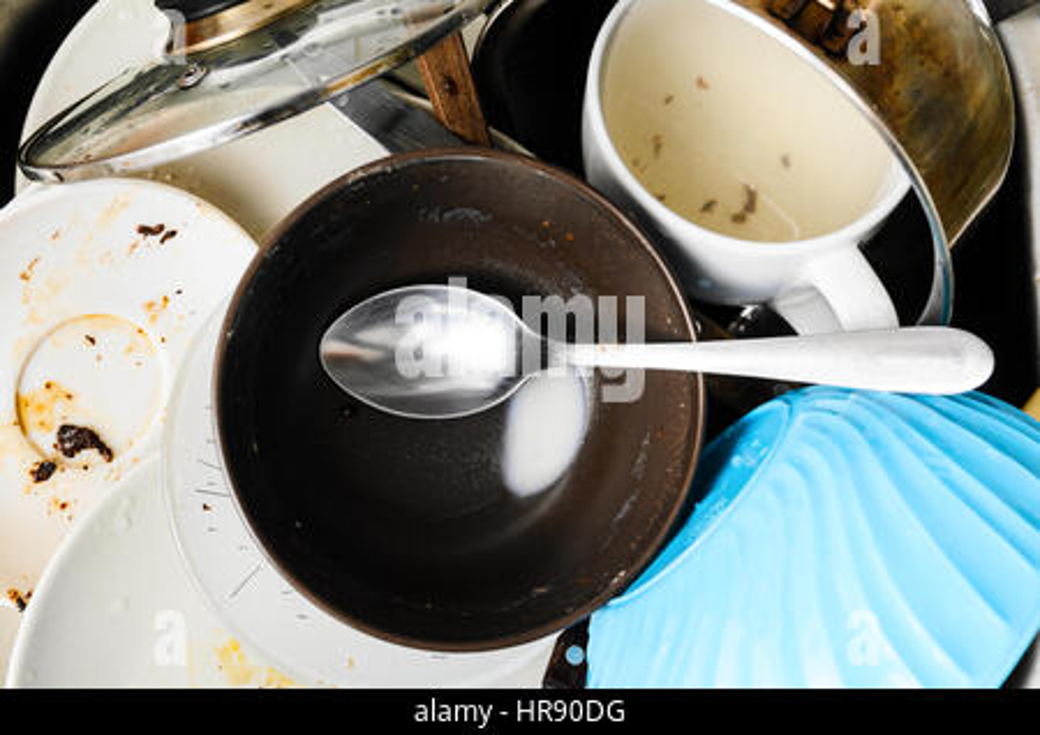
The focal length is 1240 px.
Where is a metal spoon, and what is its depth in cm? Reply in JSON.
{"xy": [502, 357], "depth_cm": 37.9}
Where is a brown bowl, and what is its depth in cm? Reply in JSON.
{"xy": [442, 477], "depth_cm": 38.9}
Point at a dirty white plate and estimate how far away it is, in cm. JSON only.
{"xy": [266, 585], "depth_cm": 39.2}
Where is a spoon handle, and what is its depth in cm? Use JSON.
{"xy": [816, 359], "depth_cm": 31.4}
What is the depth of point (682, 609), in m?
0.34
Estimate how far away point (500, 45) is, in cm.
40.2
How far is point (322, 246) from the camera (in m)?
0.38
